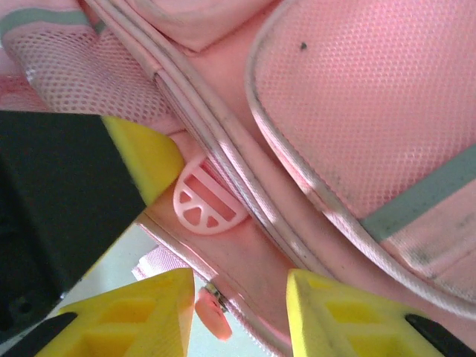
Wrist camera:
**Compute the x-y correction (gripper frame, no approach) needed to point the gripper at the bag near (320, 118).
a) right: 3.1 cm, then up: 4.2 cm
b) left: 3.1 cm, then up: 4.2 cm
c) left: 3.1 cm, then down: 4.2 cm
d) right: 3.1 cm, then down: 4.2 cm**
a

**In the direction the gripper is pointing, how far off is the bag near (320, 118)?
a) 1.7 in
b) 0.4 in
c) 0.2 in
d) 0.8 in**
a

